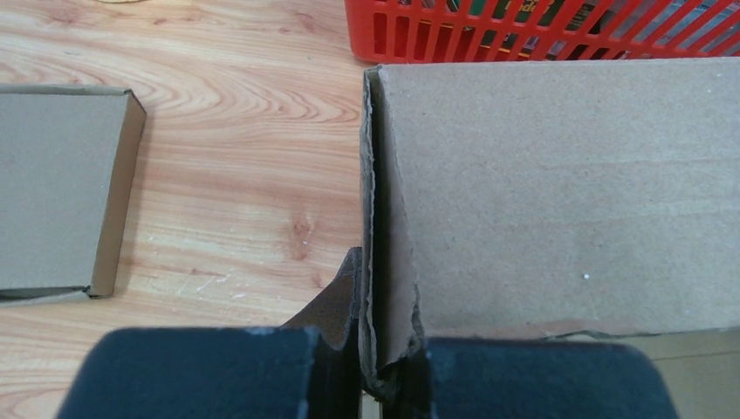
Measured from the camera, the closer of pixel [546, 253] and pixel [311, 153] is pixel [546, 253].
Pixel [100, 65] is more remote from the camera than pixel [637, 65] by 16.5cm.
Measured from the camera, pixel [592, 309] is 7.9cm away.
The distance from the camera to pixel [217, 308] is 22.8cm.
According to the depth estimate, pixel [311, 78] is 28.8cm from the camera.
